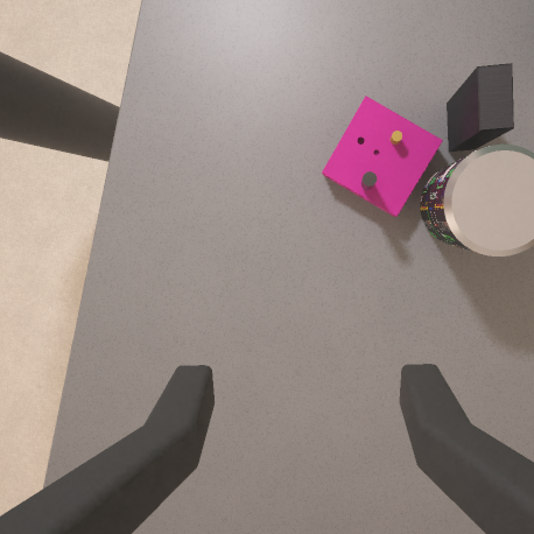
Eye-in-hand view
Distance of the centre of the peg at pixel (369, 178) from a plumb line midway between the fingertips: 0.07 m
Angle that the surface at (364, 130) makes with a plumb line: 90°
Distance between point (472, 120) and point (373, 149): 0.08 m
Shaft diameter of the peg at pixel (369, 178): 0.01 m
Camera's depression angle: 80°
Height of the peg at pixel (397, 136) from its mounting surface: 0.02 m
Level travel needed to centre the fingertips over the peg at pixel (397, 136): 0.11 m
